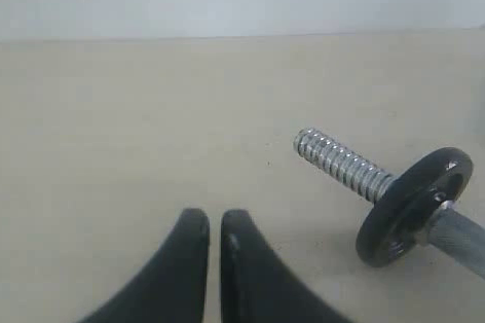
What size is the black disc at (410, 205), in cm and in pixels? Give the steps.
Real size ≈ 9.2 cm
Edge pixels: (361, 259), (461, 151)
Size in the image = √((461 - 361)² + (259 - 151)²) = 147 px
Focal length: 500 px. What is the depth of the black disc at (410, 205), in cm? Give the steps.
Depth = focal length · real size / size in the image = 500 · 9.2 / 147 = 31.3 cm
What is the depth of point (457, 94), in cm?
53.7
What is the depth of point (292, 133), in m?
0.485
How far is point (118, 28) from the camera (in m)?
0.685
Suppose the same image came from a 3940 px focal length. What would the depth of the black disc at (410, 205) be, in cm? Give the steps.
Depth = focal length · real size / size in the image = 3940 · 9.2 / 147 = 246.6 cm
